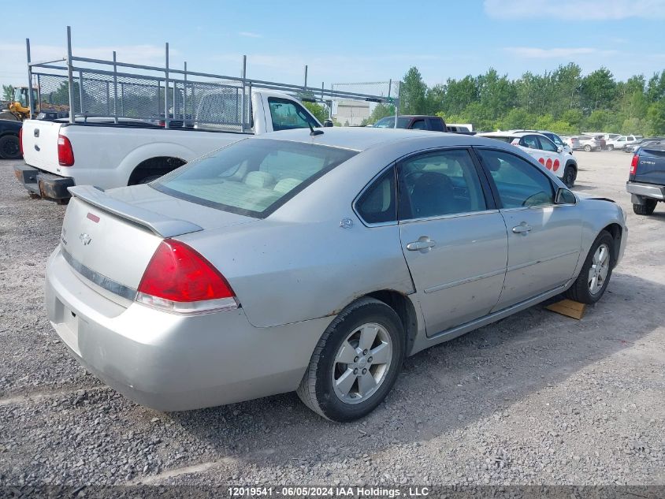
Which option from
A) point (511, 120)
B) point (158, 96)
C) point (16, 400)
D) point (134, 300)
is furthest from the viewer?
point (511, 120)

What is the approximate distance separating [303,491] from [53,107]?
28.4 feet

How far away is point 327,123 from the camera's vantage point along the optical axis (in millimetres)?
9125

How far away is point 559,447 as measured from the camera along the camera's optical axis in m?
2.95

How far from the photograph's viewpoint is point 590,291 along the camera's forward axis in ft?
16.5

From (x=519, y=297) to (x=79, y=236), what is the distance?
10.0 ft

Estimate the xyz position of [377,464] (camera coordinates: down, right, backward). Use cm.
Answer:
(106, 22, -272)

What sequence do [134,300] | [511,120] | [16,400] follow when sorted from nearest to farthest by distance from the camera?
[134,300] → [16,400] → [511,120]

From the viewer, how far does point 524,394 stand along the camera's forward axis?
11.5ft

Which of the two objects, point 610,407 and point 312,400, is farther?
point 610,407

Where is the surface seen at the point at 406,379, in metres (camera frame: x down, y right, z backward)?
(0.85, 0.48, -3.61)

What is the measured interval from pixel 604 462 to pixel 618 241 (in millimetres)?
3064

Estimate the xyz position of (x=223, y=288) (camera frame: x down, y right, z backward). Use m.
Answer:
(0.17, -0.48, -2.43)

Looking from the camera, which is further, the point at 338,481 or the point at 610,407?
the point at 610,407

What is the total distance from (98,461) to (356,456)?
1.24 metres

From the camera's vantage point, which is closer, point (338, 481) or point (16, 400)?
point (338, 481)

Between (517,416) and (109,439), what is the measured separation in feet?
7.37

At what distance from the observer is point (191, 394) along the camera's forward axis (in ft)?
8.14

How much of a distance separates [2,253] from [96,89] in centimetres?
350

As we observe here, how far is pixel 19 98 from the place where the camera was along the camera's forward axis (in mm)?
19993

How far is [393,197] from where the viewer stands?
127 inches

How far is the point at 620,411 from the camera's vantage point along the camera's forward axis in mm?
3366

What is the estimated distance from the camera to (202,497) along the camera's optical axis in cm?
244
